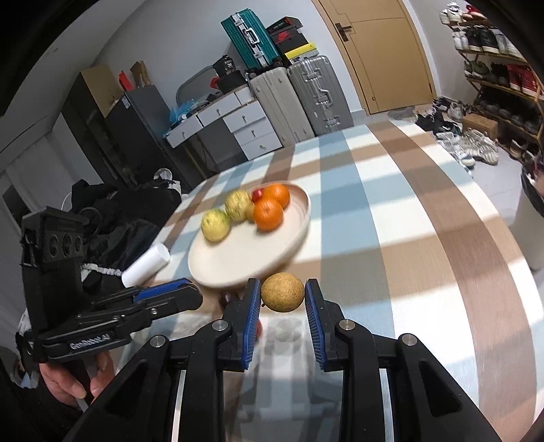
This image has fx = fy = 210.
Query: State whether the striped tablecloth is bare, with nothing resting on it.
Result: No, there are things resting on the striped tablecloth, including a plate of fruit.
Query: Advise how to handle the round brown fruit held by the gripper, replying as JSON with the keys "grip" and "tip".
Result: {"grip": "gentle but steady", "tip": "Hold it around its middle and lower it slowly before letting go so it doesn't bruise or roll away."}
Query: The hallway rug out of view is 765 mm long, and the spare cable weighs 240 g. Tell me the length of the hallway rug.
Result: The hallway rug is 765 mm long.
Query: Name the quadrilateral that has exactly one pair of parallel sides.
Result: A trapezoid (trapezium).
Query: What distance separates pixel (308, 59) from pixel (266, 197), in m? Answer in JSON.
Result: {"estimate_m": 1.713}
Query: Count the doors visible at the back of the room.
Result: There is one door at the back of the room.
